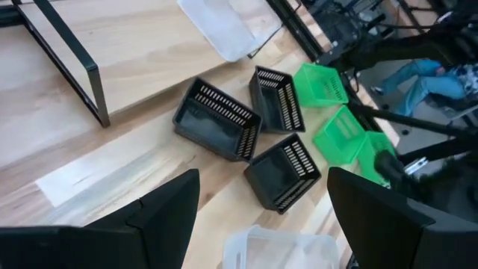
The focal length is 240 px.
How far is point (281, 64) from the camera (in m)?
0.699
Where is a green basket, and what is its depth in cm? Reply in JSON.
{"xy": [334, 148], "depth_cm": 60.4}
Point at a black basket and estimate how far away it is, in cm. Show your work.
Position in the image: (214, 120)
Edge pixels: (206, 148), (233, 98)
Span in pixels = √((233 − 206)² + (148 − 98)²) = 57 px
Real span ≈ 11.4 cm
Depth = focal length × real span ÷ span in pixels = 240 × 11.4 ÷ 57 = 48.0 cm
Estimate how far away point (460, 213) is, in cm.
28.9
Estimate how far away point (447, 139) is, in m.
0.712
